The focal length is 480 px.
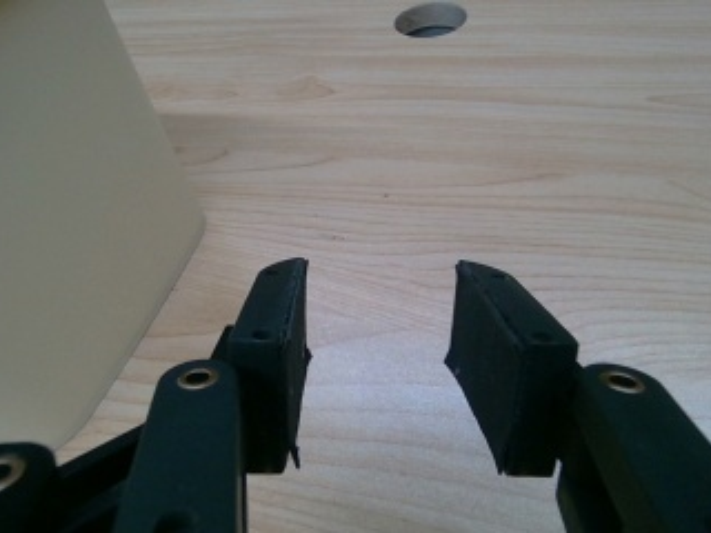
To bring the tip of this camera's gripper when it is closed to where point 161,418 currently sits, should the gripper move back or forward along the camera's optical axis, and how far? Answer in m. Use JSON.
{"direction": "back", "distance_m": 0.052}

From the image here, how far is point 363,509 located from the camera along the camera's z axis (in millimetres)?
154

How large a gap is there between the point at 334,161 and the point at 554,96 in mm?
124

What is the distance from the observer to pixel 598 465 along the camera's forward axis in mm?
61

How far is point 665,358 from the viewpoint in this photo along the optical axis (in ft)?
0.556

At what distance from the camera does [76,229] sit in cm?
16.4

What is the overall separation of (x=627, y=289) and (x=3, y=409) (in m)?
0.226

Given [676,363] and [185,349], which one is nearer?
[676,363]

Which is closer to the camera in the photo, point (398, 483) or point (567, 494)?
point (567, 494)

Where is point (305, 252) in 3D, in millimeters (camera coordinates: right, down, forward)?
(-23, -7, 223)

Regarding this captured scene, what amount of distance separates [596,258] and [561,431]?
142 mm

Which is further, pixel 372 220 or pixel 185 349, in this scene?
pixel 372 220

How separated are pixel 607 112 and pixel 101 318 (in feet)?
0.843

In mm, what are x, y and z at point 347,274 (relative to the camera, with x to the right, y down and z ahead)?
(-4, 3, 212)

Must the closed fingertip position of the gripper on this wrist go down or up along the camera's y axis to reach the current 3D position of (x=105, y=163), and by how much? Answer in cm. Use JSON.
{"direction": "up", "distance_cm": 4.4}

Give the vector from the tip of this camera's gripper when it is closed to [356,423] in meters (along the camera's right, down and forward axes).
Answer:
(-0.005, 0.049, 0.059)

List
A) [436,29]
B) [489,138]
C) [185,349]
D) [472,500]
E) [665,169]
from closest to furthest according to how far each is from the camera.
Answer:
1. [472,500]
2. [185,349]
3. [665,169]
4. [489,138]
5. [436,29]

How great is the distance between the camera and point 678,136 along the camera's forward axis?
23.2 cm

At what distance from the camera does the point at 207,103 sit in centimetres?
31.5

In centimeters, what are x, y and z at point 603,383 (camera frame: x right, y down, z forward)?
(3.5, 1.6, 6.9)

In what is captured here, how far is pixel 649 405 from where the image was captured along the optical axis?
2.52 inches

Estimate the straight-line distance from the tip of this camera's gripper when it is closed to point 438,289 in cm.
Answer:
9.2

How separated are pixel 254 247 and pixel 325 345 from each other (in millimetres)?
66

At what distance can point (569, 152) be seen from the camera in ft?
0.775

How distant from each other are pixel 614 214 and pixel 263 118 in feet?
0.656

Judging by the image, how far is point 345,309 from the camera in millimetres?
201

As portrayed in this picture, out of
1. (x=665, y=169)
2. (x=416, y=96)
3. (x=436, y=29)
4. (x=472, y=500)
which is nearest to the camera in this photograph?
(x=472, y=500)
